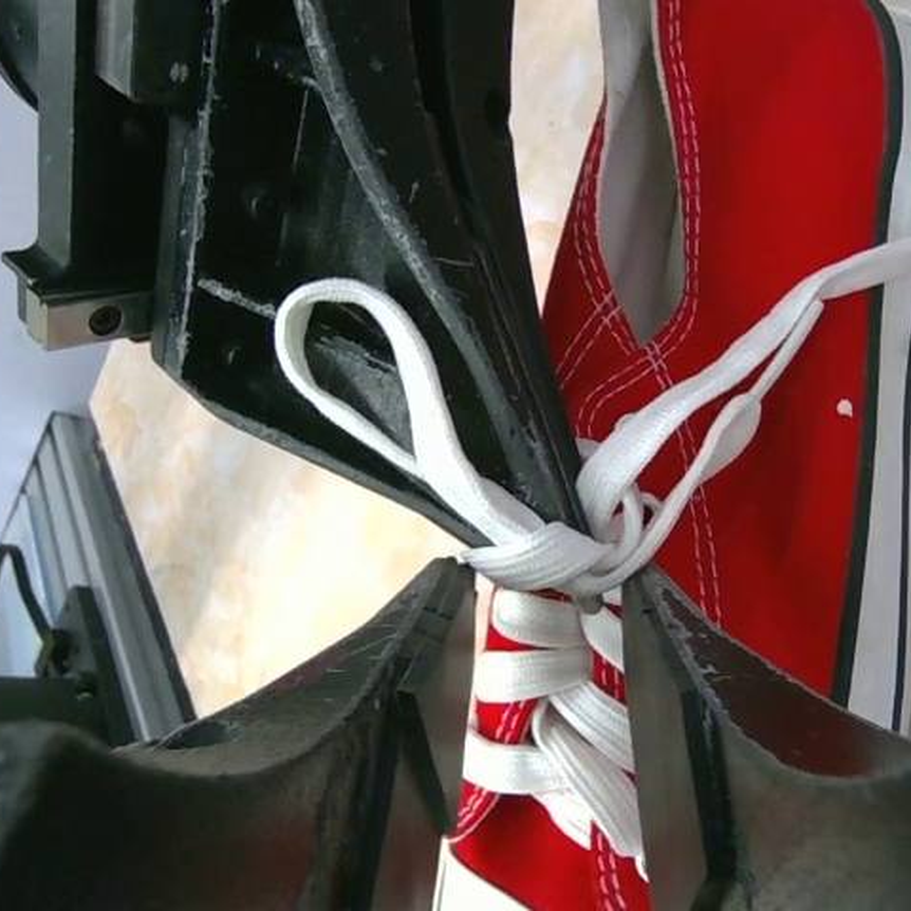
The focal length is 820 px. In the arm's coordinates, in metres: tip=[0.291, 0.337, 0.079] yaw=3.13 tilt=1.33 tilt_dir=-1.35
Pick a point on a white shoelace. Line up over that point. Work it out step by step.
White shoelace: pixel (572, 769)
Where the gripper would land: (542, 573)
Error right in the picture: about -0.011 m, ignoring height (the point only appears right of the landing spot because of the viewpoint)
Error up in the picture: about -0.033 m
Picture right, in the arm's axes = (cos(yaw), sin(yaw)) = (cos(3.13), sin(3.13)) = (-1.000, 0.012)
Picture up, in the arm's axes = (-sin(yaw), cos(yaw)) = (-0.012, -1.000)
Move = error right * picture right + error up * picture up = -0.011 * (-1.000, 0.012) + (-0.033) * (-0.012, -1.000) = (0.011, 0.033) m
Goal = tip + move = (0.291, 0.337) + (0.011, 0.033) = (0.302, 0.370) m
Length of the move = sqrt(0.011^2 + 0.033^2) = 0.035 m
Lined up before moving (within 0.02 m)? 0.035 >= 0.02, so no
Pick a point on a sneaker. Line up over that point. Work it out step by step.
Sneaker: pixel (790, 133)
Where the gripper would land: (542, 573)
Error right in the picture: about 0.049 m
Error up in the picture: about 0.084 m
Picture right, in the arm's axes = (cos(yaw), sin(yaw)) = (cos(3.13), sin(3.13)) = (-1.000, 0.012)
Picture up, in the arm's axes = (-sin(yaw), cos(yaw)) = (-0.012, -1.000)
Move = error right * picture right + error up * picture up = 0.049 * (-1.000, 0.012) + 0.084 * (-0.012, -1.000) = (-0.050, -0.083) m
Goal = tip + move = (0.291, 0.337) + (-0.050, -0.083) = (0.241, 0.254) m
Length of the move = sqrt((-0.050)^2 + (-0.083)^2) = 0.097 m
Lined up before moving (within 0.02 m)? 0.097 >= 0.02, so no
